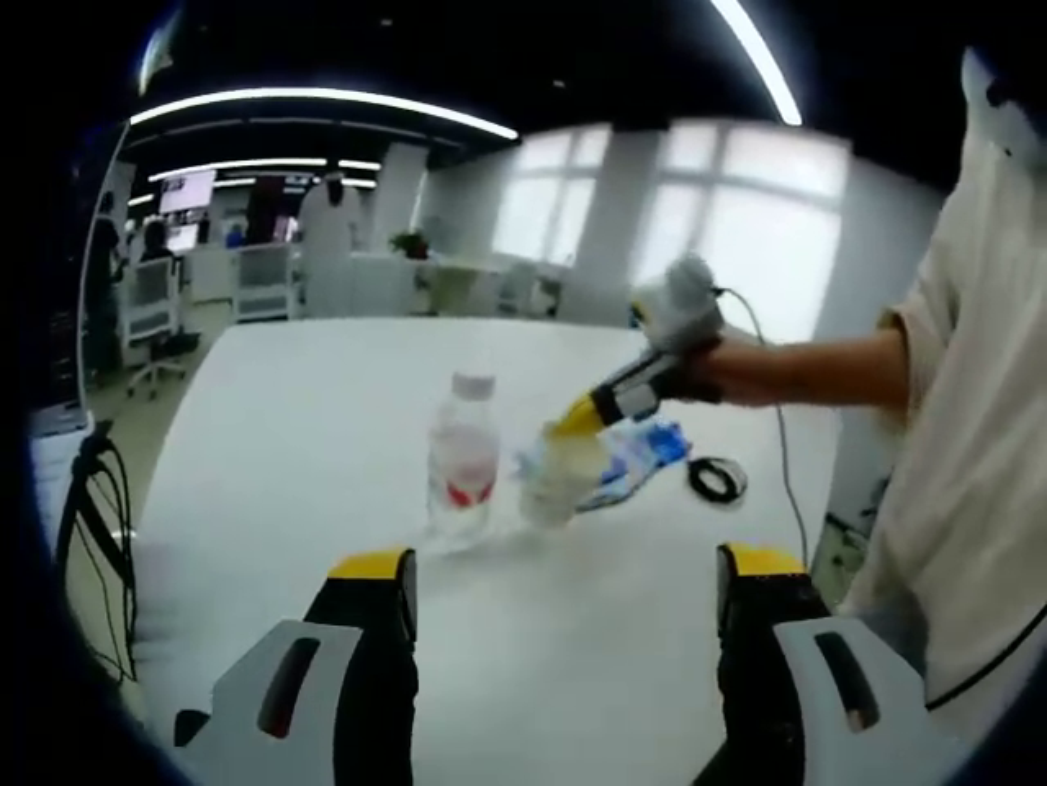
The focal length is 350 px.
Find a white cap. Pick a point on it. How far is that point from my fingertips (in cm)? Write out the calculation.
Where the fingertips would meet: at (551, 538), depth ≈ 12.4 cm
White cap: at (467, 385), depth ≈ 25.1 cm
Ahead = object depth − fingertip depth = 25.1 − 12.4 = 12.7 cm
Right of the fingertips ≈ -6.5 cm
Down from the fingertips ≈ -6.4 cm
Total distance = √(ahead² + right² + down²) = √(12.7² + (-6.5)² + (-6.4)²) = 15.6 cm
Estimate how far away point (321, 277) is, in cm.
196.7
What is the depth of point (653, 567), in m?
0.345
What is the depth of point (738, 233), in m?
2.178
